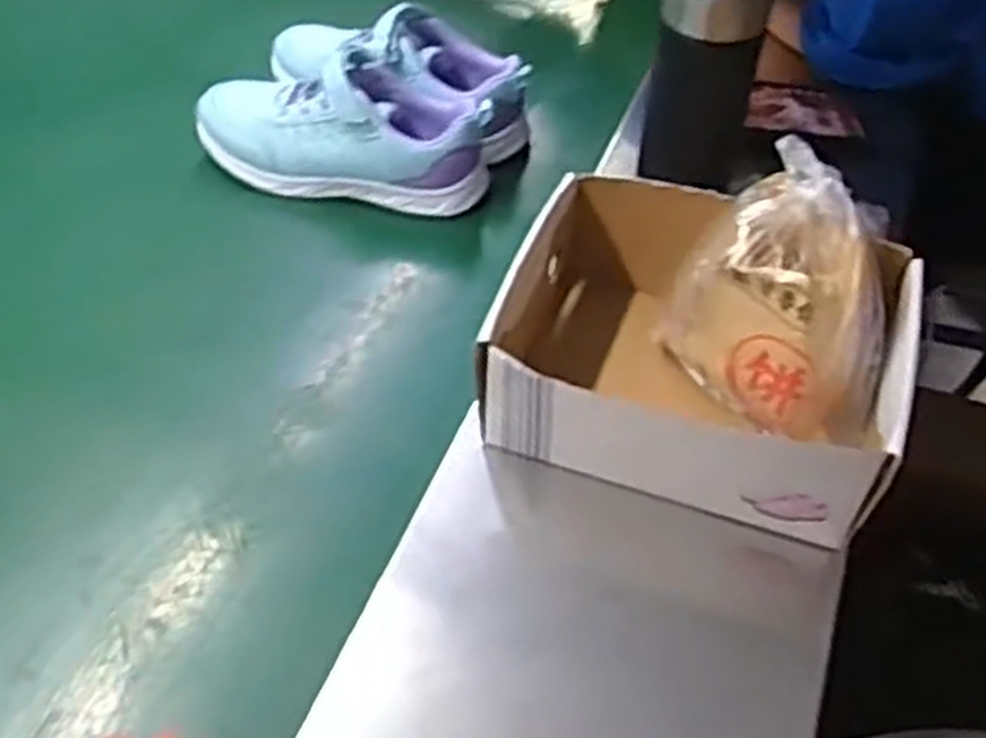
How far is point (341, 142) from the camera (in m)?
0.761
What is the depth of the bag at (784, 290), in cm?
60.4
